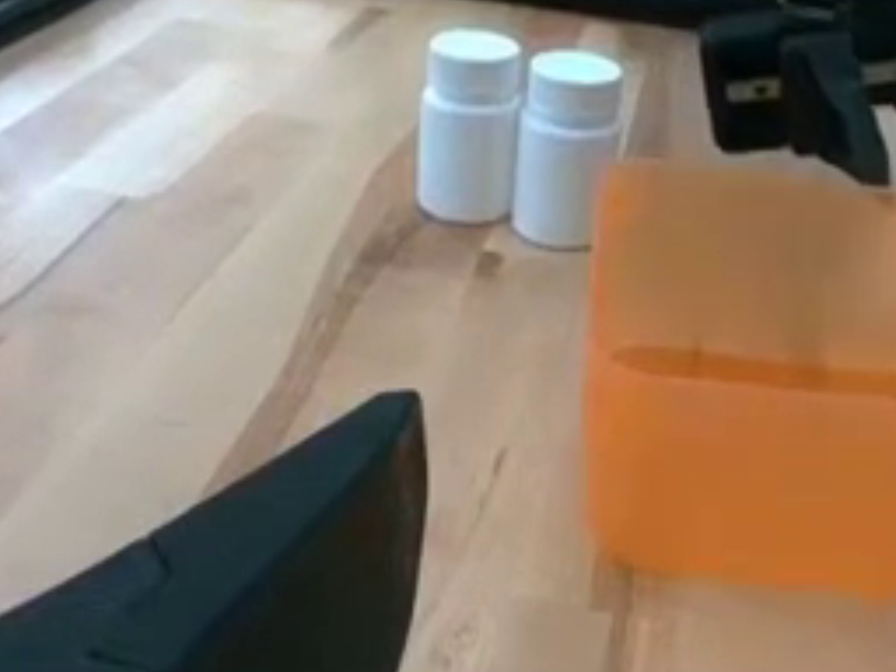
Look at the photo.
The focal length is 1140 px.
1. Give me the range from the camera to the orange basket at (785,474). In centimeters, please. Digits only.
28.2
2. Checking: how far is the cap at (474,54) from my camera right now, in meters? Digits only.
0.430
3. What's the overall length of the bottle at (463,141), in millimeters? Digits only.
75
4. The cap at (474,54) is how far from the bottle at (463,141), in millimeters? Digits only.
34
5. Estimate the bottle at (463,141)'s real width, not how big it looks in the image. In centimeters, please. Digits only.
3.6
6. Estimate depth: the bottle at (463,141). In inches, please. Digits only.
17.3
